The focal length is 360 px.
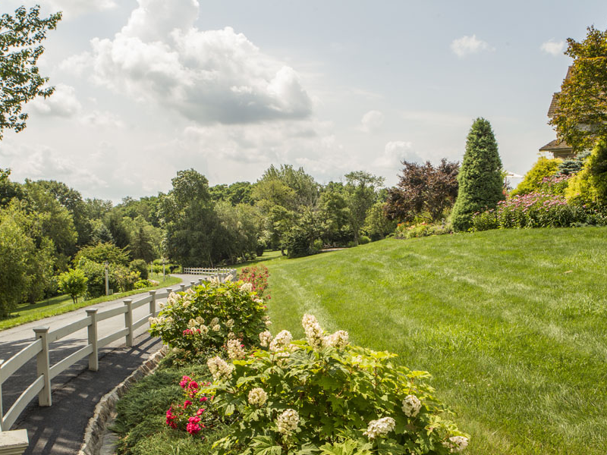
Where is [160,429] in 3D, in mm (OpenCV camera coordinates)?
(-1489, 2105, 3774)

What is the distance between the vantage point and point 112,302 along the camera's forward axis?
1583 cm

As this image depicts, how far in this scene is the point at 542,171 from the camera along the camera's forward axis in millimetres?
16181

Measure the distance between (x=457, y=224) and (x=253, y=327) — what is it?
1116 cm

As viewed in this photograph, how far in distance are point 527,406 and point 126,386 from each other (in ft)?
16.4

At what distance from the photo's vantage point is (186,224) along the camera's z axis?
150 ft

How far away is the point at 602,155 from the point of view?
1018 cm

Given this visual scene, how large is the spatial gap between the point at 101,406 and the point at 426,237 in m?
12.3

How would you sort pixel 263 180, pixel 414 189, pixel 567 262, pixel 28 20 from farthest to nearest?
pixel 263 180, pixel 414 189, pixel 28 20, pixel 567 262

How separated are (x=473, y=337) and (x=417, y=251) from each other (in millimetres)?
6314

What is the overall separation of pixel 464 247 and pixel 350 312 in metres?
4.74

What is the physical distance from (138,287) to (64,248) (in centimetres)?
2154

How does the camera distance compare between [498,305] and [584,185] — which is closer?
[498,305]

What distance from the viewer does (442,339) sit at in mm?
5272

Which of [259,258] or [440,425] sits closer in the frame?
[440,425]

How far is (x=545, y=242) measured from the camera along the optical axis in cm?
873

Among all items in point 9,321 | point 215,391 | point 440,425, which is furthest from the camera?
point 9,321

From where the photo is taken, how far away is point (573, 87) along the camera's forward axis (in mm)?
9749

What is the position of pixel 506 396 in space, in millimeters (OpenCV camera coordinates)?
(2139, 1778, 3778)

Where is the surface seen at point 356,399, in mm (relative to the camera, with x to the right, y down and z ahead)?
(311, 1013, 2124)

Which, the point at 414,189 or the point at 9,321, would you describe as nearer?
the point at 9,321

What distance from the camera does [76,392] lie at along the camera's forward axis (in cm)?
485

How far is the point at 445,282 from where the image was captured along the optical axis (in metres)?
7.75
